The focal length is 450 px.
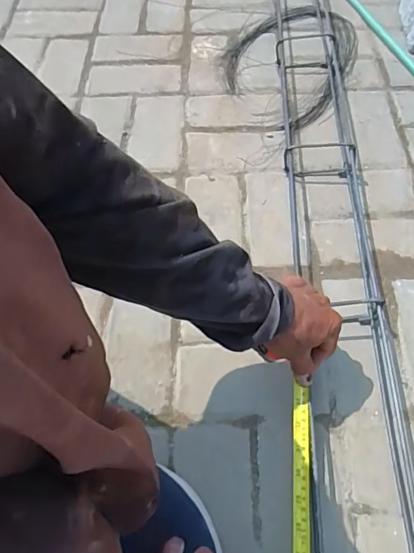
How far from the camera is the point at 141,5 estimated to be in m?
1.060

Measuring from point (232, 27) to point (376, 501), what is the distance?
3.233 feet

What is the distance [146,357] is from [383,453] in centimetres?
33.7

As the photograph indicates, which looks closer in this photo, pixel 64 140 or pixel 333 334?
pixel 64 140

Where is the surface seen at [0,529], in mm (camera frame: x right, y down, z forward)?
(-122, 149, 301)

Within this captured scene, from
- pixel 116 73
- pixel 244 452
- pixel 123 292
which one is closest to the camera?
pixel 123 292

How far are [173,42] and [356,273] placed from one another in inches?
27.88

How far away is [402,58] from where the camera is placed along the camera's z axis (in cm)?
90.8

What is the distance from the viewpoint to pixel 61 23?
1.072 metres

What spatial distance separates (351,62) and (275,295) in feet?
2.376

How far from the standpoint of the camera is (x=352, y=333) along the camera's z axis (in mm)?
651

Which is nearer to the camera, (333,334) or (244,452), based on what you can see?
(333,334)

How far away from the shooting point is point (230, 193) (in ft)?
2.601

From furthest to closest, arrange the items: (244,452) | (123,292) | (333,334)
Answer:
(244,452)
(333,334)
(123,292)

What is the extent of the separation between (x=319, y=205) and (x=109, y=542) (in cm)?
59.5

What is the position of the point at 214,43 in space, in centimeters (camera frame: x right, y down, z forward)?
(2.1, -54.3, 99.3)

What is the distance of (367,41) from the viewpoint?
3.158 feet

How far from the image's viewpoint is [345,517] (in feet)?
1.796

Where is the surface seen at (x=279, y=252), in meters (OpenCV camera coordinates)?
(0.121, -0.043, 0.726)

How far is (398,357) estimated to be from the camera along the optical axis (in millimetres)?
630

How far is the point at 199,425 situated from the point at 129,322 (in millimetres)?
182

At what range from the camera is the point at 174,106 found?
0.906m

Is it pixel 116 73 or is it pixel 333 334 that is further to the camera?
pixel 116 73
